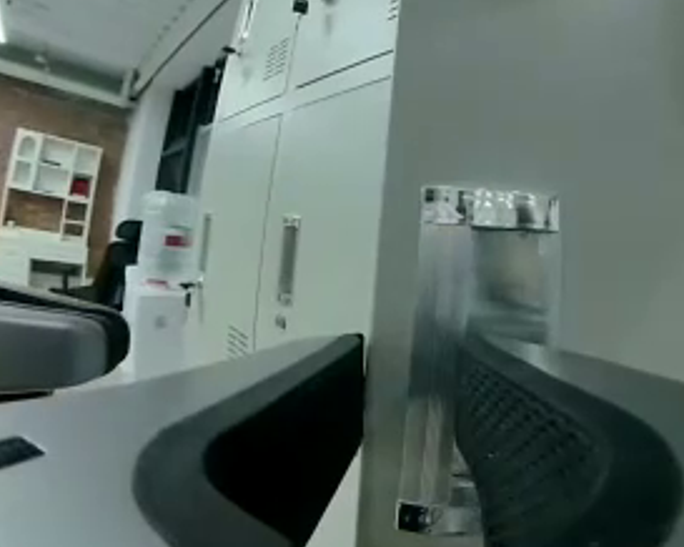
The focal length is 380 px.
| lens-to-spot at 179,56 distance | 303 cm. |
| lens-to-spot at 209,61 distance | 304 cm. |
| 3D dist the spot at 256,405 to the spot at 209,61 | 371 cm. |
| depth order the spot at 156,101 vs the spot at 347,227 - farther | The spot at 156,101. |
| depth reading for the spot at 141,124 | 380 cm. |
